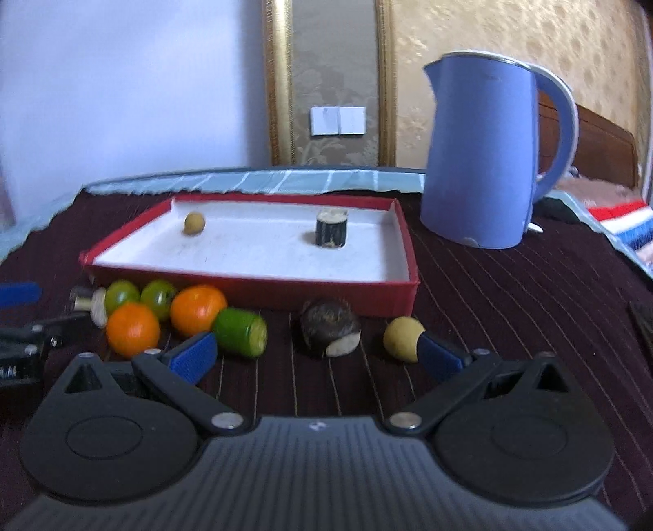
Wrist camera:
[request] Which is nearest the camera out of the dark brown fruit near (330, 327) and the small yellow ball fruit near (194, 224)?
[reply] The dark brown fruit.
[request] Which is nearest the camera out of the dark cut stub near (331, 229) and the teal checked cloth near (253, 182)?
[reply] The dark cut stub.
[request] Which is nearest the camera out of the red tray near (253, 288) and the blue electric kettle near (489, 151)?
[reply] The red tray.
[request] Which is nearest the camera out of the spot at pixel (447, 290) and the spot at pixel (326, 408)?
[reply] The spot at pixel (326, 408).
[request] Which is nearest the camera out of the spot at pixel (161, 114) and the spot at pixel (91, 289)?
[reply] The spot at pixel (91, 289).
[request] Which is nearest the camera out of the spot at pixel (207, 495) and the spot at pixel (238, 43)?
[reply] The spot at pixel (207, 495).
